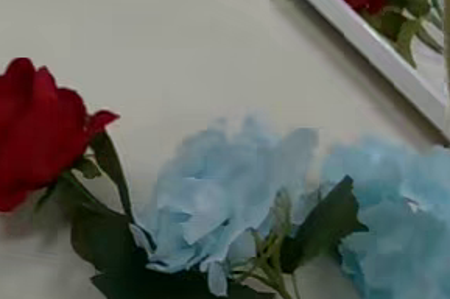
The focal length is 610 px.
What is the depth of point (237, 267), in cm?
32.9
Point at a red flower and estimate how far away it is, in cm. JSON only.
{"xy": [19, 131], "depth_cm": 31.3}
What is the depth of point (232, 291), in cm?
31.9
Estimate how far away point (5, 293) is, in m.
0.325
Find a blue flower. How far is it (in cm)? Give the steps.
Position in the image: (210, 200)
Edges: (163, 271), (270, 131)
Span in pixels = √((270 − 163)² + (271 − 131)²) = 176 px
Real span ≈ 9.7 cm
Depth = focal length × real span / span in pixels = 610 × 9.7 / 176 = 33.6 cm
